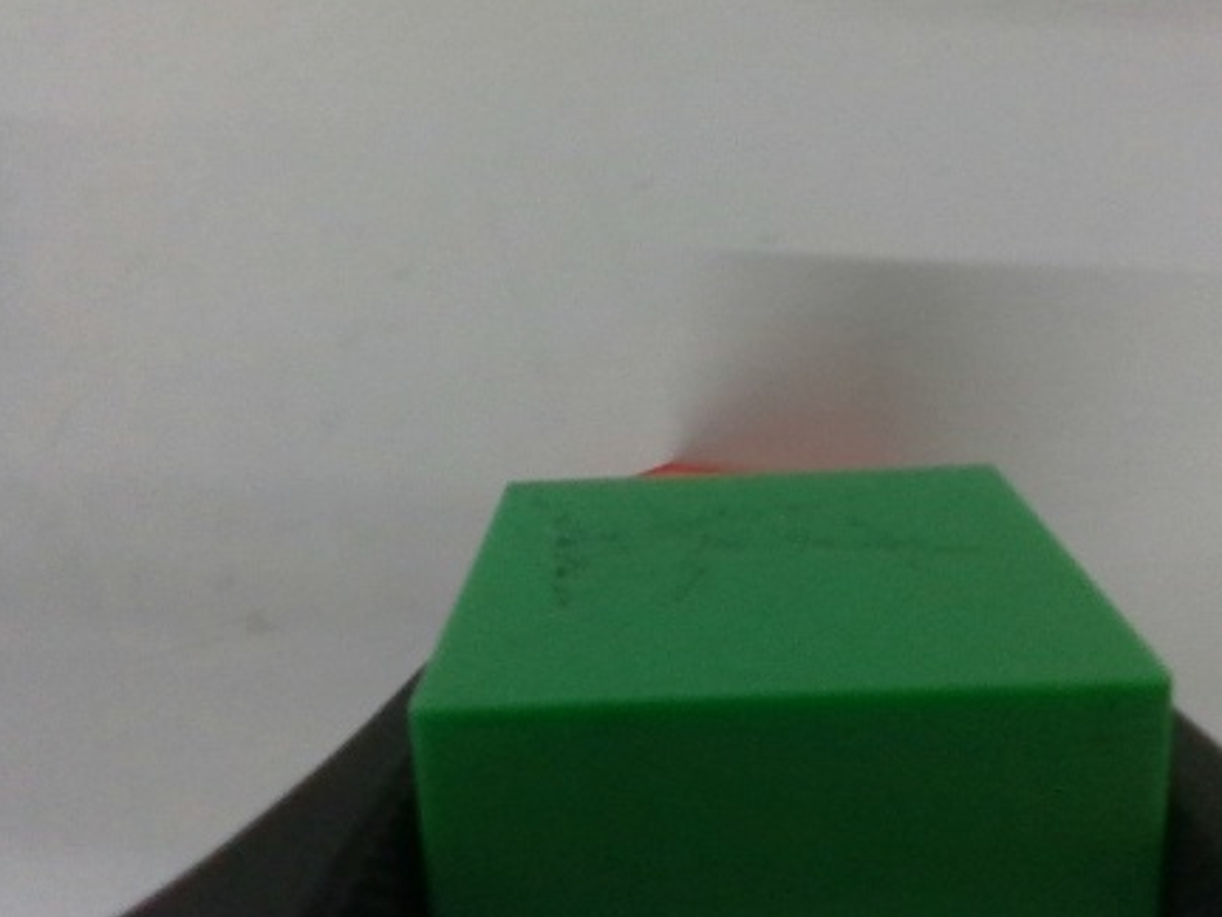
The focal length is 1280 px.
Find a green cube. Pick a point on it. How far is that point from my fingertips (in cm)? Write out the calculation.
Where the fingertips would meet: pixel (770, 775), depth ≈ 11.9 cm
Green cube: pixel (790, 691), depth ≈ 8.4 cm
Forward = object depth - fingertip depth = 8.4 - 11.9 = -3.5 cm
Right of the fingertips ≈ -0.1 cm
Down from the fingertips ≈ -1.5 cm
Distance = √(forward² + right² + down²) = √((-3.5)² + (-0.1)² + (-1.5)²) = 3.8 cm
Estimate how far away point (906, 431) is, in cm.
27.2
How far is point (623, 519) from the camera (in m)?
0.125
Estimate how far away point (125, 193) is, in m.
0.284
